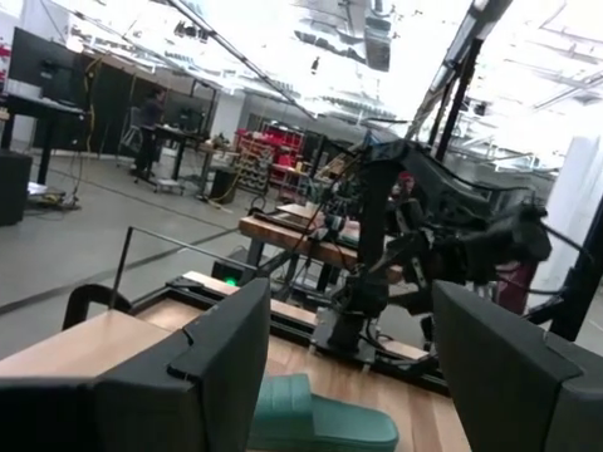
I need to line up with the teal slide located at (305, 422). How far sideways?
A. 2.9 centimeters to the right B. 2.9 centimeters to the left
B. 2.9 centimeters to the left
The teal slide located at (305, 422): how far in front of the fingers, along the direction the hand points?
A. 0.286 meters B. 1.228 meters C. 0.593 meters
A. 0.286 meters
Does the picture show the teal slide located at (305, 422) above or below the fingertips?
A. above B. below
B. below
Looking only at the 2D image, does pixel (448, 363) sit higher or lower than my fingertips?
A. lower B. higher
A. lower
